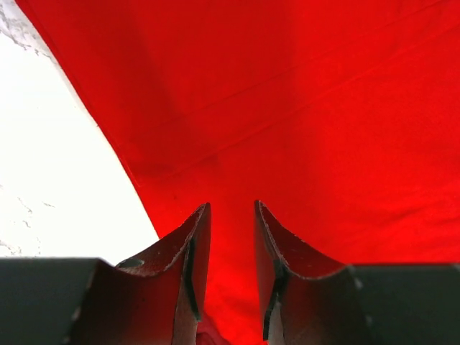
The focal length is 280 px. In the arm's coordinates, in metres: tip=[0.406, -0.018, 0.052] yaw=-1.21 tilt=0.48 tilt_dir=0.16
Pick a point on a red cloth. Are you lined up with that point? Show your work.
Red cloth: at (313, 108)
Going straight down, the gripper lands at: (225, 178)
Offset right in the image ≈ 0.054 m
Offset up in the image ≈ 0.045 m
Image right, in the arm's axes = (cos(yaw), sin(yaw)) = (cos(-1.21), sin(-1.21)) = (0.353, -0.936)
Image up, in the arm's axes = (-sin(yaw), cos(yaw)) = (0.936, 0.353)
Move = offset right × image right + offset up × image up = 0.054 × (0.353, -0.936) + 0.045 × (0.936, 0.353) = (0.061, -0.035) m
Goal = tip + move = (0.406, -0.018) + (0.061, -0.035) = (0.467, -0.053) m
Distance to move = √(0.061² + (-0.035)²) = 0.070 m
Lined up (within 0.02 m)? 0.070 ≥ 0.02, so no
